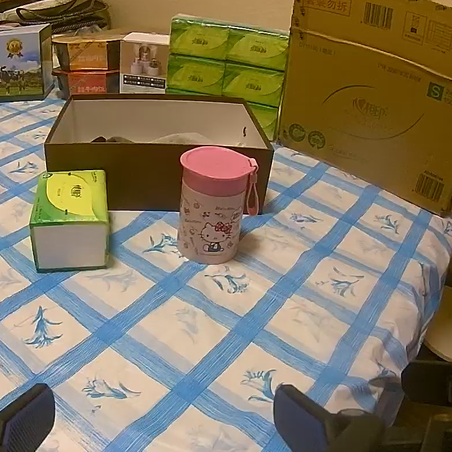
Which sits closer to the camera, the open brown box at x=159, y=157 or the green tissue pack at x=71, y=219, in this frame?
the green tissue pack
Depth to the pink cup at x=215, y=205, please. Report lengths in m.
About 0.525 metres.
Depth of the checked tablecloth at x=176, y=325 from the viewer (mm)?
The checked tablecloth at x=176, y=325 sits about 501 millimetres away.
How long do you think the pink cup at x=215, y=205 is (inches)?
About 6.2 inches.
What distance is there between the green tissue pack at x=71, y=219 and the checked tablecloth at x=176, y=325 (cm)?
I get 18.0 centimetres.
